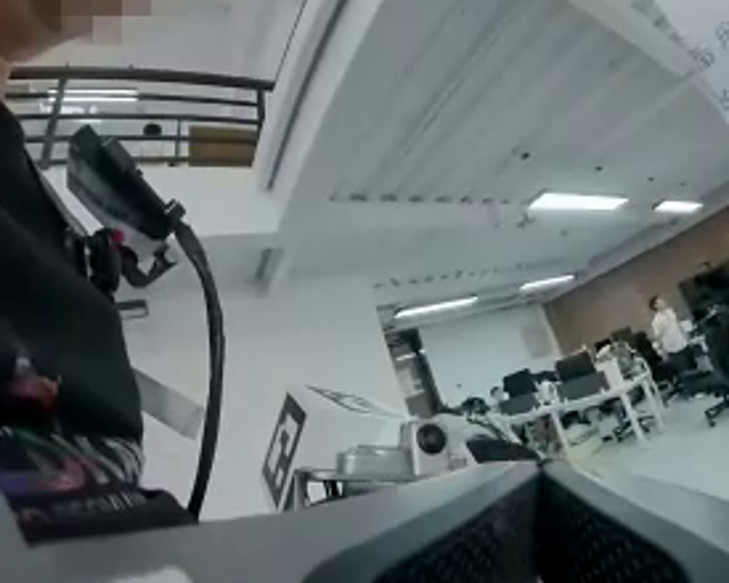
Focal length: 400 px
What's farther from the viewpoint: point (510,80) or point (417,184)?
point (417,184)
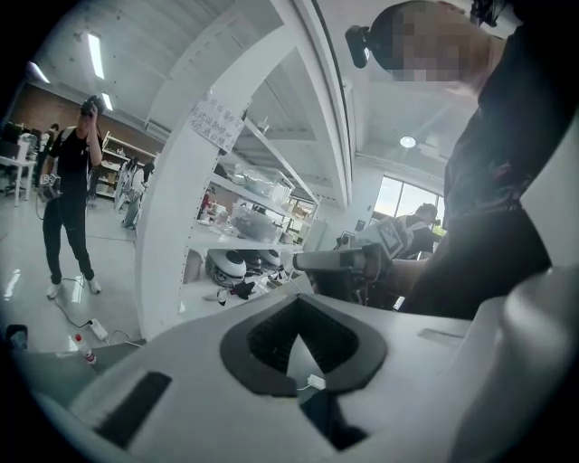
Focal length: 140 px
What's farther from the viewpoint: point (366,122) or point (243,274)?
point (366,122)
